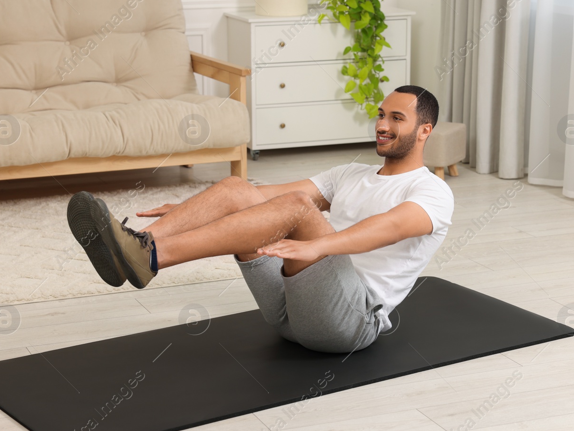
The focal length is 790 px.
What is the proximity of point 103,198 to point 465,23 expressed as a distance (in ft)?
7.14

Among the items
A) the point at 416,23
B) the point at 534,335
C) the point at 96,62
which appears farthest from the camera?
the point at 416,23

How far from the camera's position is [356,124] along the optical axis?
4.67 m

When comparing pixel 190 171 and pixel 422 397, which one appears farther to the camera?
pixel 190 171

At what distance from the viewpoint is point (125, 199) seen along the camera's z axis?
3691 millimetres

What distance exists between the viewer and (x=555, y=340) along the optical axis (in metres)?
2.18

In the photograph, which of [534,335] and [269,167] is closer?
[534,335]

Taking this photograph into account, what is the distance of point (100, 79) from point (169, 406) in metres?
2.62

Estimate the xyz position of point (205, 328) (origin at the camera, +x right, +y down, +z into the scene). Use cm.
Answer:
(-23, 32, 225)

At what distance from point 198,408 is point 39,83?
265 centimetres

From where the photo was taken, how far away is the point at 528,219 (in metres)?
3.39

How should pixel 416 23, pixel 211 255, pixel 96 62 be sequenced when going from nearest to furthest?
pixel 211 255
pixel 96 62
pixel 416 23

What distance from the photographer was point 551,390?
1909 mm

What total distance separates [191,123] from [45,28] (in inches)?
40.2

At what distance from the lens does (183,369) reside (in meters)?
1.97

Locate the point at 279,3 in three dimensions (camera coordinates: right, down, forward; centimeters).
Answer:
(-4, -118, 441)

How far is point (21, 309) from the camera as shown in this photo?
244 centimetres

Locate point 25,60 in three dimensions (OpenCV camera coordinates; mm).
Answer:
(-1301, -770, 3919)

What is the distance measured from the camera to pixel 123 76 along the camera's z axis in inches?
161

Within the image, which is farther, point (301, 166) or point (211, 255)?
point (301, 166)

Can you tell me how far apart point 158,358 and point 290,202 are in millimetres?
587

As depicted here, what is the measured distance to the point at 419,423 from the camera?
1.76 meters

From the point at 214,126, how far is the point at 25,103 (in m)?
1.00
